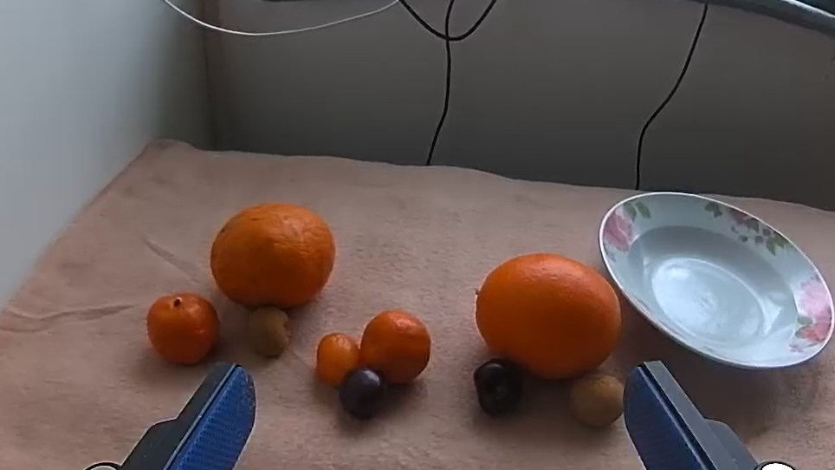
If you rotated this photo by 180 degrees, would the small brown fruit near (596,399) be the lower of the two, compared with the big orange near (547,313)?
no
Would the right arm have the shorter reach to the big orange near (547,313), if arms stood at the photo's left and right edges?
yes
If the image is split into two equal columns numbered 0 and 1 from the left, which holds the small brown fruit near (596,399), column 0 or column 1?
column 1
